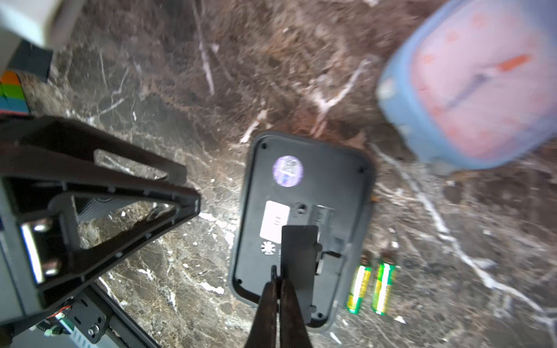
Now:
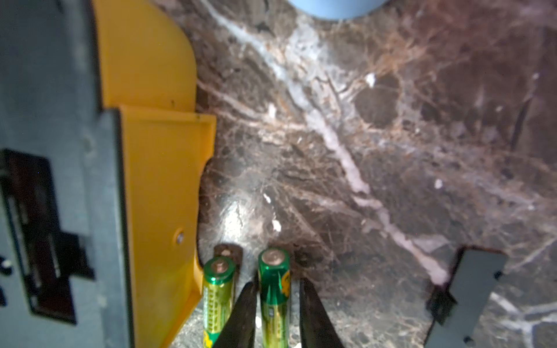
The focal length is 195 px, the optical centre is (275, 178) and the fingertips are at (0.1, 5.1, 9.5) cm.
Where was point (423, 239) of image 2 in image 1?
[479, 260]
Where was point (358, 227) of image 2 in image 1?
[440, 250]
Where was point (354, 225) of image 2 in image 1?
[439, 248]
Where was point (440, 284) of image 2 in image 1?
[490, 287]
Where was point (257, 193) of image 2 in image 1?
[385, 227]
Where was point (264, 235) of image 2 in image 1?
[387, 248]
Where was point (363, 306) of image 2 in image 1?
[442, 296]
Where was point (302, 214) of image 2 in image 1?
[409, 240]
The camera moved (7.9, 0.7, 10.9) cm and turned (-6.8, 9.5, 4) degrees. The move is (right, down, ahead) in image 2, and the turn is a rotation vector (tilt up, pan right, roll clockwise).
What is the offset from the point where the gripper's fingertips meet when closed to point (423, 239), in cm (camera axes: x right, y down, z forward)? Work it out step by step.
Match in image 1: (479, 260)
Lens distortion: small, but non-square pixels can throw off triangulation
Depth ~ 8.3 cm
Right of the camera ~ 6.3 cm
Down from the camera ~ 2.4 cm
From the fingertips = (right, down, depth) - fingertips = (6.3, 2.4, 8.3) - (0.1, 5.1, 9.5) = (6.2, -2.7, -1.2) cm
Between the fingers? no
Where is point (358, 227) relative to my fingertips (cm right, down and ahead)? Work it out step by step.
Match in image 1: (440, 250)
Lens distortion: small
Corrected for the turn = (440, 250) rotated by (6.8, -9.5, -4) degrees = (390, 209)
Parallax in x = 390 - 358 = 32 px
Pixels from centre = 390 - 275 = 115 px
Depth = (focal length * move right - pixels from centre * move ahead) / parallax = (195 * 7.9 - 115 * 10.9) / 32 = (1540.5 - 1253.5) / 32 = 287 / 32 = 9.0 cm
Right of the camera ~ 3.8 cm
Down from the camera ~ 2.1 cm
From the fingertips = (right, down, depth) - fingertips = (3.8, 2.1, 9.0) - (0.1, 5.1, 9.5) = (3.7, -3.0, -0.5) cm
Between the fingers? no
